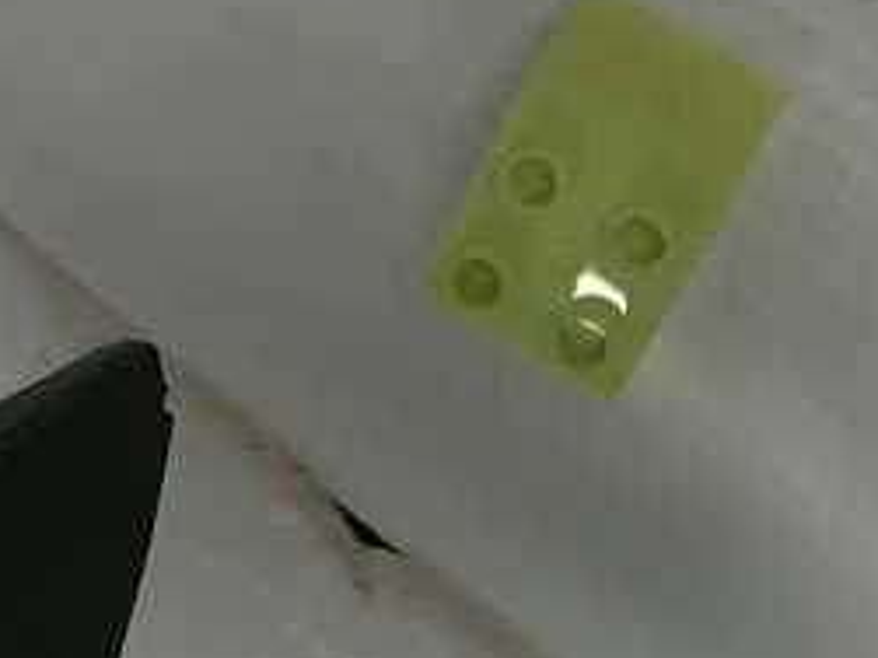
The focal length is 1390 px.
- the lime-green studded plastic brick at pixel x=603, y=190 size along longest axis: 4.9 cm.
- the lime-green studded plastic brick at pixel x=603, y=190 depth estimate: 18.6 cm.
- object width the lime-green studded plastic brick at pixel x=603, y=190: 3.2 cm.
